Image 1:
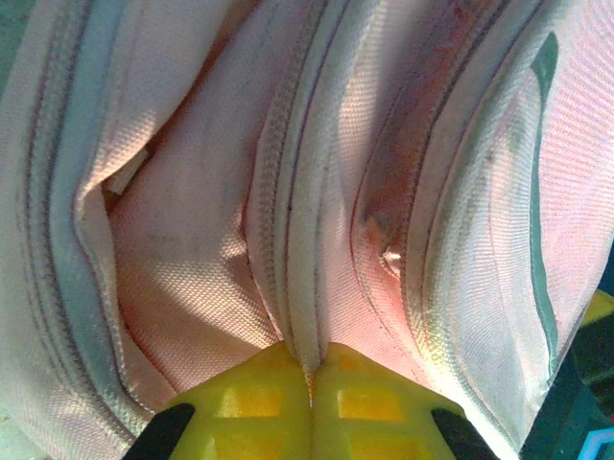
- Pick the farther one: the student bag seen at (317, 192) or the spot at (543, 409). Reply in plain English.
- The spot at (543, 409) is the farther one.
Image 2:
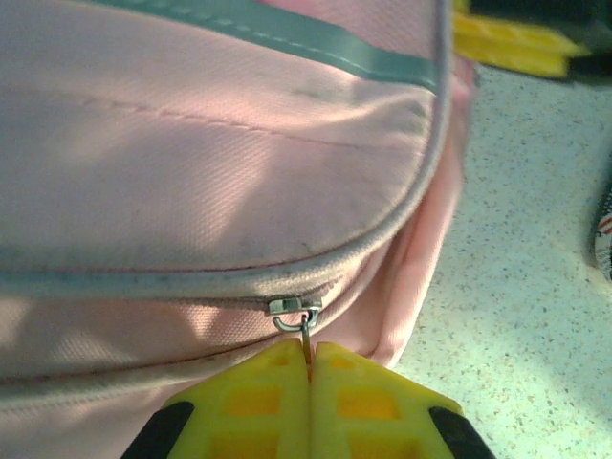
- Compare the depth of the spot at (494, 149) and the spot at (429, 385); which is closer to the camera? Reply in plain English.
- The spot at (429, 385).
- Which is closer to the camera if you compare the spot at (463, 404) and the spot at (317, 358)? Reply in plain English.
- The spot at (317, 358) is nearer.
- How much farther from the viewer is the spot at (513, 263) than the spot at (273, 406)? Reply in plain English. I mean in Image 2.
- Depth difference is 7.2 inches.
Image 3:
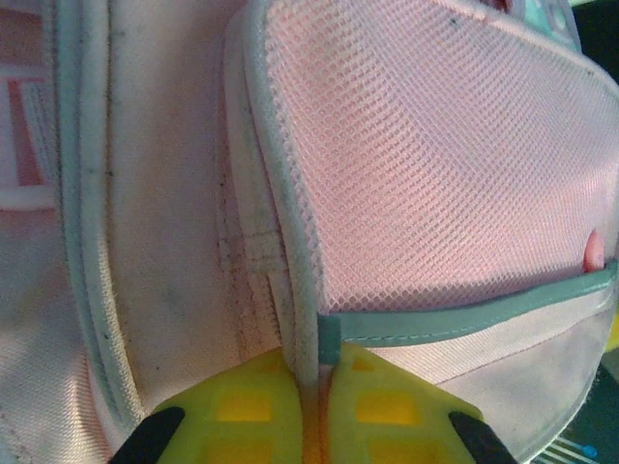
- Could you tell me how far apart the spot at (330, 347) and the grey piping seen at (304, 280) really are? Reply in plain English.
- Roughly 0.6 inches.
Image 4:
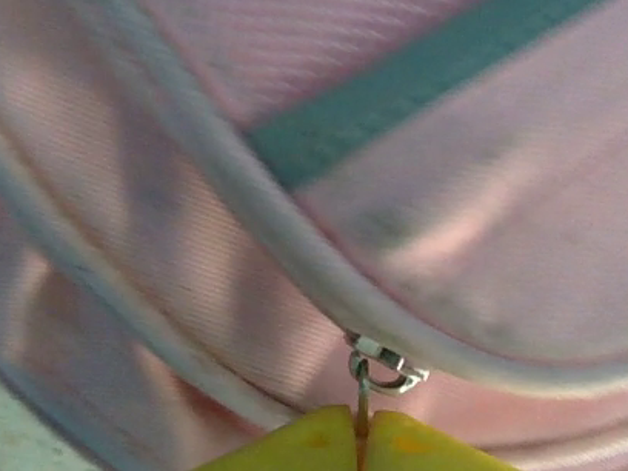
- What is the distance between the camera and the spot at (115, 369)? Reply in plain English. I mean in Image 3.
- The depth is 3.7 inches.
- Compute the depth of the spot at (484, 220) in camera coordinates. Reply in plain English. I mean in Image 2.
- Looks like 10.0 inches.
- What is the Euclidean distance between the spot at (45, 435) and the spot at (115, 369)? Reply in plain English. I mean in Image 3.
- Roughly 1.1 inches in a straight line.
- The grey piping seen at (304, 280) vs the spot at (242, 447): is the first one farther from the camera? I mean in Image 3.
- yes
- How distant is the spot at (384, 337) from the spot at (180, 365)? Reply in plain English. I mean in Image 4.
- Approximately 1.4 inches.
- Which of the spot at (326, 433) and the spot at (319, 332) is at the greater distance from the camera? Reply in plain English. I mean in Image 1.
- the spot at (319, 332)
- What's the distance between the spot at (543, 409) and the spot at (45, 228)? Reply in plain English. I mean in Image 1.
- Straight line: 31.3 inches.
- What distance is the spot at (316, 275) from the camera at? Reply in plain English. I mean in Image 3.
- Roughly 3.3 inches from the viewpoint.
